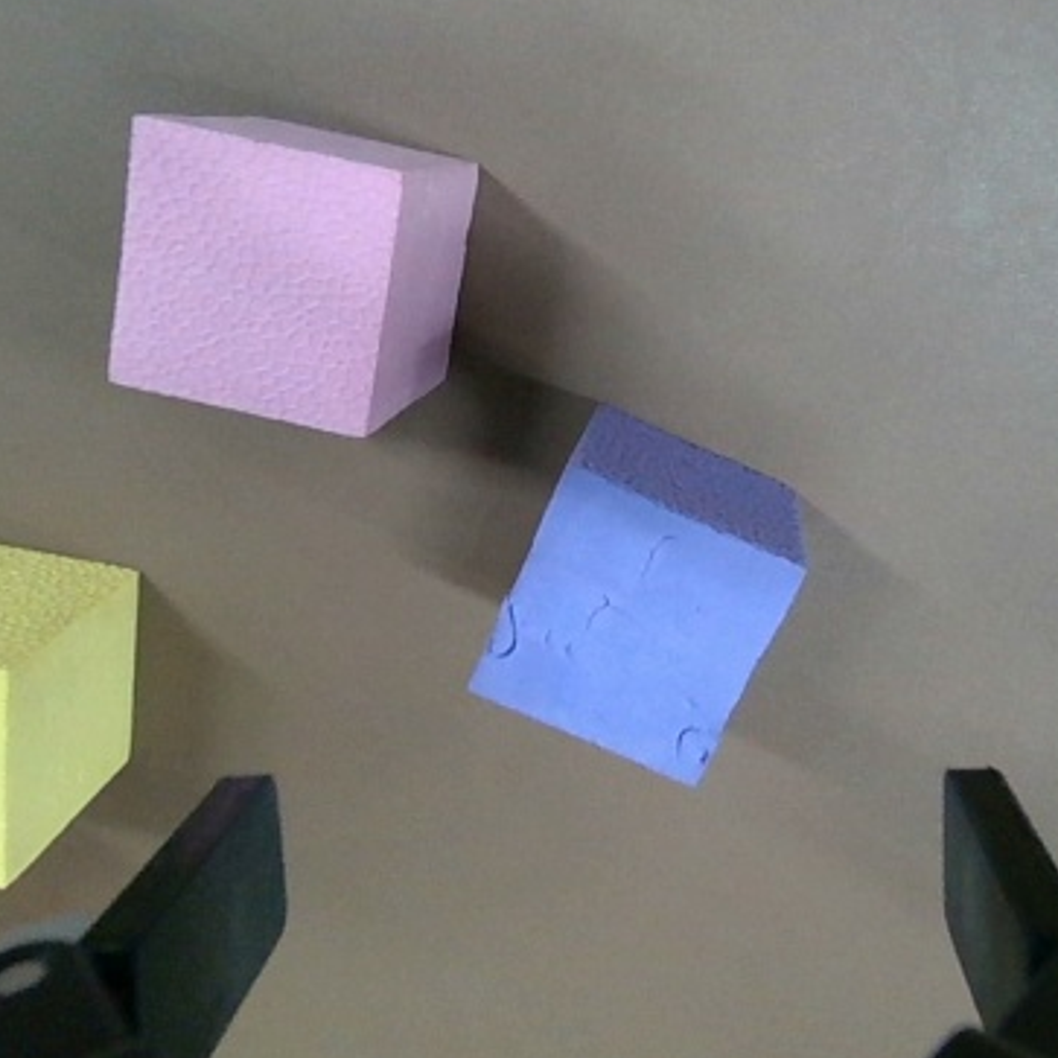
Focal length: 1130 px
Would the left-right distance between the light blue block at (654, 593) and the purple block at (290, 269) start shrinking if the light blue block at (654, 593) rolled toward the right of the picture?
no
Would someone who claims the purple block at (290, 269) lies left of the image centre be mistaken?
no
